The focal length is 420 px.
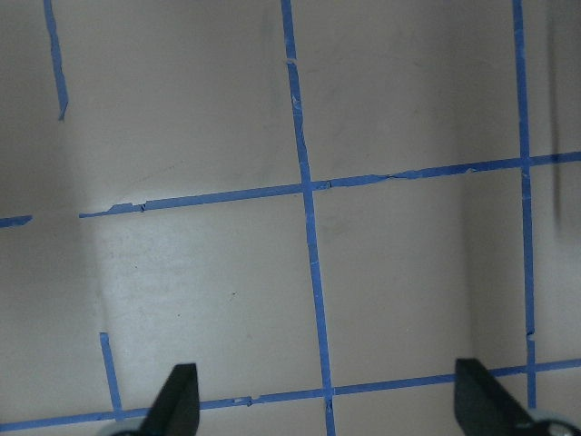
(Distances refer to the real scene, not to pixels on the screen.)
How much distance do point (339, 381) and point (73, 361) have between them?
1.006ft

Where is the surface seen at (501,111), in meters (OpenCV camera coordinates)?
(0.222, -0.113, 0.447)

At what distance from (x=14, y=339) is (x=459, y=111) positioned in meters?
0.56

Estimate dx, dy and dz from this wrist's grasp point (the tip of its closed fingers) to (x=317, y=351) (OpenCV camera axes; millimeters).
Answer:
(17, 95, 323)

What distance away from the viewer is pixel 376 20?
0.43 meters

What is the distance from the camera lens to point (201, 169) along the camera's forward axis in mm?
454

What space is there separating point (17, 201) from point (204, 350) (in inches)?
10.32

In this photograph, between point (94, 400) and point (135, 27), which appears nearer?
point (135, 27)

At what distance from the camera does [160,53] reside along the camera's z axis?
43.7 cm

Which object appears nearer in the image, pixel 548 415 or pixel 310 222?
pixel 310 222

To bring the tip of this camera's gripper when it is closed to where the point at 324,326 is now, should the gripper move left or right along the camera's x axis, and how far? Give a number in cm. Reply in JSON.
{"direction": "right", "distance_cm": 2.5}

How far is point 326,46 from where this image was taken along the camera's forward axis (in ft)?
1.44

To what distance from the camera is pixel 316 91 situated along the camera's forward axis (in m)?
0.44

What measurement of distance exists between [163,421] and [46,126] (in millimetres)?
433

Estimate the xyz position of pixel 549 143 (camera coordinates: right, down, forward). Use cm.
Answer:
(27.6, -8.1, 45.2)

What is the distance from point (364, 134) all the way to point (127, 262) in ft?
0.96

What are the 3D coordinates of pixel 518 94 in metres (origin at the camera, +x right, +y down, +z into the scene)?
(0.239, -0.131, 0.445)

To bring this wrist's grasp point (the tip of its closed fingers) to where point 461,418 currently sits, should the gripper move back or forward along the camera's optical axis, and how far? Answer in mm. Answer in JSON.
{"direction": "back", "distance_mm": 21}

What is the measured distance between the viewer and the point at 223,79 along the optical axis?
0.44 metres

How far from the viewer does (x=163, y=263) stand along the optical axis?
0.47 m

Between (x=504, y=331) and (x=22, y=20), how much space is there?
2.036ft

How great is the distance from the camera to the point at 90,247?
46.5cm

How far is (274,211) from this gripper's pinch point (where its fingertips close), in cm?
30.9

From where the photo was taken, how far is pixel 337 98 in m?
0.45
